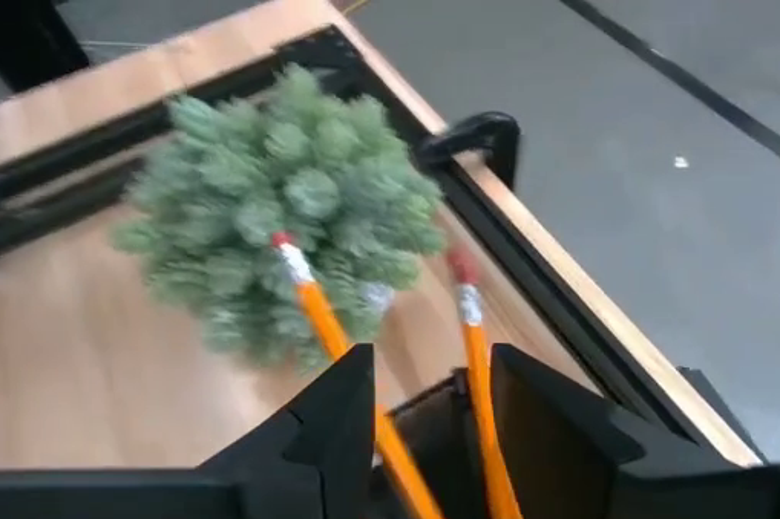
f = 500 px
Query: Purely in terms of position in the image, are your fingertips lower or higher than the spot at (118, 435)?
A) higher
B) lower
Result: A)
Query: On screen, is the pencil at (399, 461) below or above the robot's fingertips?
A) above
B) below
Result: B)
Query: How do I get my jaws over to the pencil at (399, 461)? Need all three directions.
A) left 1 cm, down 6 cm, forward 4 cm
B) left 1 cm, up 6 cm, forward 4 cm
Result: A)
